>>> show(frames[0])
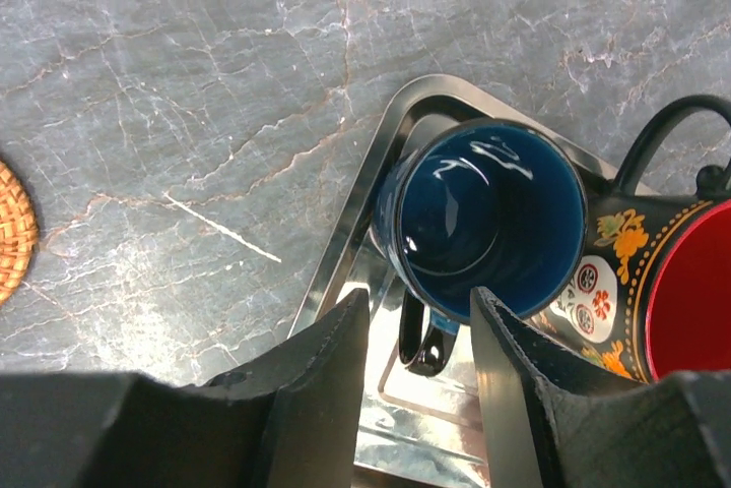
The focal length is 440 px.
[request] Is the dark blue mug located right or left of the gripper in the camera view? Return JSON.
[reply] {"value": "right"}
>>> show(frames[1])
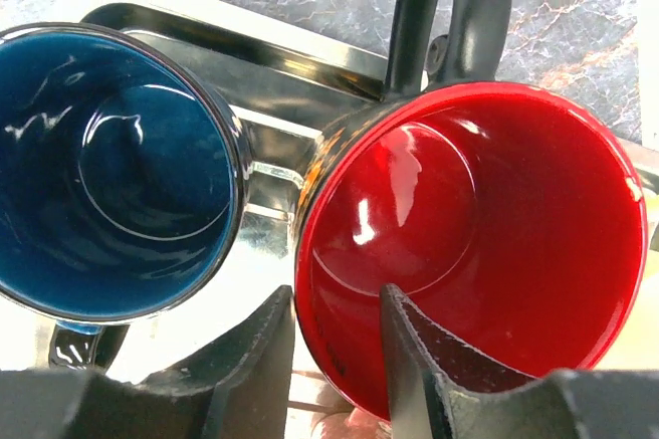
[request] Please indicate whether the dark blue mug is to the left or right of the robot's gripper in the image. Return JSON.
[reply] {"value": "left"}
